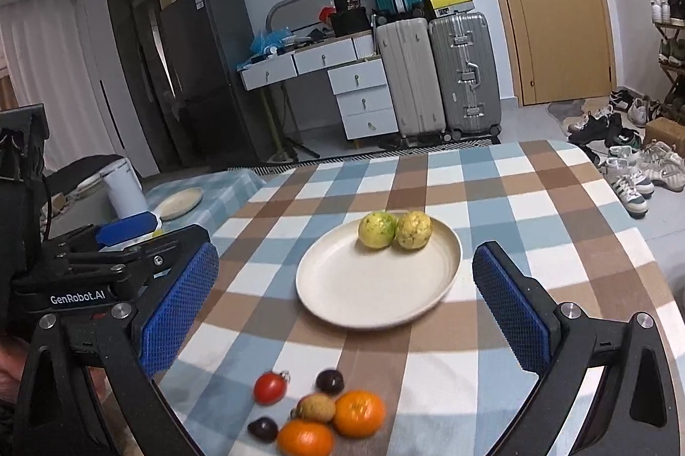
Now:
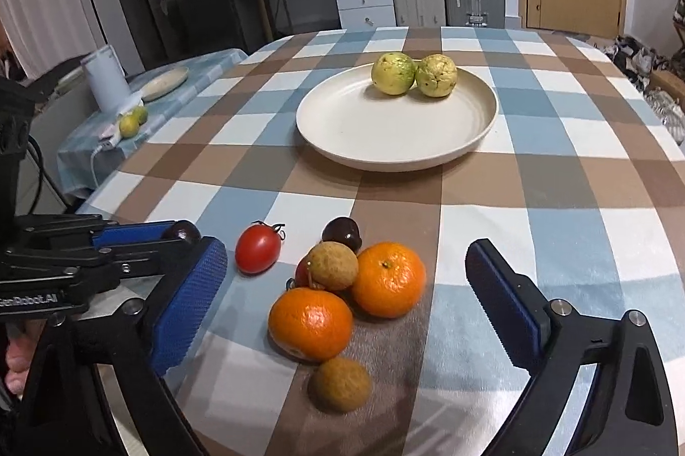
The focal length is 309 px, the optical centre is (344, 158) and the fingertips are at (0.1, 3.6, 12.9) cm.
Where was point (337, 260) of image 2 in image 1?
[318, 407]
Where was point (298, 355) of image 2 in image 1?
out of view
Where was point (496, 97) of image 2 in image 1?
[461, 247]
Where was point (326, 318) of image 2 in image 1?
[313, 439]
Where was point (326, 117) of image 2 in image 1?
[320, 279]
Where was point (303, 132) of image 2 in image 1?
[301, 296]
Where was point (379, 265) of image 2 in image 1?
[349, 407]
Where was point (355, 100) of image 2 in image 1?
[345, 256]
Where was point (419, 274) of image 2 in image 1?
[379, 410]
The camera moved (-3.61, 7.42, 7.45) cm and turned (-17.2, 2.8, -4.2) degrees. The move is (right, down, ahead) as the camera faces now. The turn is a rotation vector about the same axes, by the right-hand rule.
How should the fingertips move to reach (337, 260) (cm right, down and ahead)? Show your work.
In image 1: (318, 407)
Lens distortion: too large to triangulate
Estimated depth ≈ 14.8 cm
Right of the camera ≈ -0.4 cm
Down from the camera ≈ 5.1 cm
Offset = (right, down, depth) − fingertips = (-0.4, 5.1, 14.8) − (0.1, 3.6, 12.9) = (-0.5, 1.5, 1.9) cm
Between the fingers? no
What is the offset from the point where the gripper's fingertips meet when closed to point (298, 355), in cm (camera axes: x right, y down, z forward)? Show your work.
In image 1: out of view, so can't triangulate
Estimated depth ≈ 13.2 cm
Right of the camera ≈ -2.3 cm
Down from the camera ≈ 10.0 cm
Offset = (right, down, depth) − fingertips = (-2.3, 10.0, 13.2) − (0.1, 3.6, 12.9) = (-2.4, 6.4, 0.3) cm
Between the fingers? no
